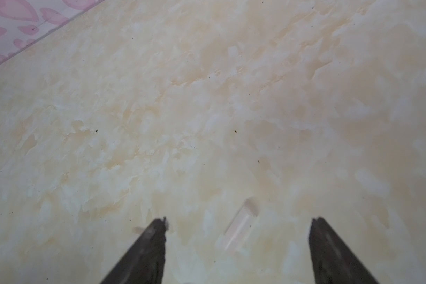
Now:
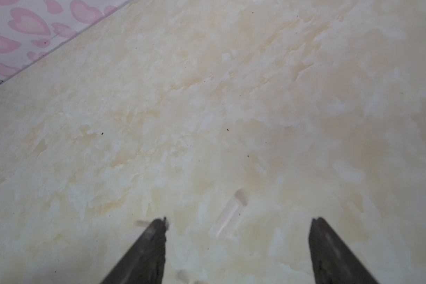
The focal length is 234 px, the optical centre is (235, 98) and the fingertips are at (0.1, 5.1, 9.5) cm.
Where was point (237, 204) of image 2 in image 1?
[248, 214]
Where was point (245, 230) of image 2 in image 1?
[256, 243]
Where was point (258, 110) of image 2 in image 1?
[269, 111]
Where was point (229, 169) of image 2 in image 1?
[237, 175]
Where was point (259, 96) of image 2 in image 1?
[270, 96]
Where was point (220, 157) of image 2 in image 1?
[228, 162]
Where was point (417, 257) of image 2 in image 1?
out of view
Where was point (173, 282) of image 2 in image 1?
out of view
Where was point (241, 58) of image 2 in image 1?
[250, 52]
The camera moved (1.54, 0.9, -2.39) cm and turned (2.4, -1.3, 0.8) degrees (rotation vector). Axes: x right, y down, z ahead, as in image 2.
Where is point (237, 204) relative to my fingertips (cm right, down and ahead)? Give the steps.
In image 1: (248, 214)
Lens distortion: small
With the camera's turn undone = (248, 214) rotated by (-2.4, 1.3, -0.8) degrees = (255, 226)
Disparity in y = 226 − 204 = 22 px
Pixels from centre = 226 − 98 = 128 px
Depth = (focal length × move down − pixels from centre × move ahead) ÷ disparity = (234 × 0.9 − 128 × (-2.39)) ÷ 22 = (210.6 − (-305.92)) ÷ 22 = 516.52 ÷ 22 = 23.5 cm
Right of the camera ≈ 0.2 cm
Down from the camera ≈ 10.0 cm
From the fingertips = (right, down, depth) − fingertips = (0.2, 10.0, 23.5) − (0.1, 5.1, 9.5) = (0.1, 4.9, 14.0) cm
Between the fingers? no
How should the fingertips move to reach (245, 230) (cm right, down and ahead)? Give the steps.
In image 1: (256, 243)
Lens distortion: small
With the camera's turn undone = (256, 243) rotated by (-2.4, 1.3, -0.8) degrees = (264, 257)
Disparity in y = 257 − 230 = 27 px
Pixels from centre = 257 − 98 = 159 px
Depth = (focal length × move down − pixels from centre × move ahead) ÷ disparity = (234 × 0.9 − 159 × (-2.39)) ÷ 27 = (210.6 − (-380.01)) ÷ 27 = 590.61 ÷ 27 = 21.9 cm
Right of the camera ≈ 0.9 cm
Down from the camera ≈ 11.5 cm
From the fingertips = (right, down, depth) − fingertips = (0.9, 11.5, 21.9) − (0.1, 5.1, 9.5) = (0.8, 6.4, 12.4) cm
Between the fingers? no
